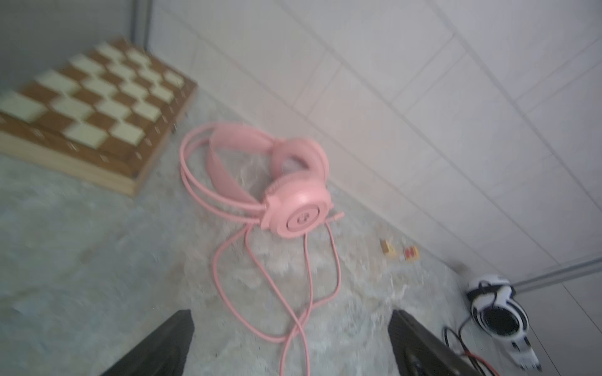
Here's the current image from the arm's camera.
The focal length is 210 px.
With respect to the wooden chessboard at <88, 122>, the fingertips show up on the right side of the frame.
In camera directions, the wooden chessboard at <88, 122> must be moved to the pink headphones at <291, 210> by 0.220m right, 0.093m down and 0.042m forward.
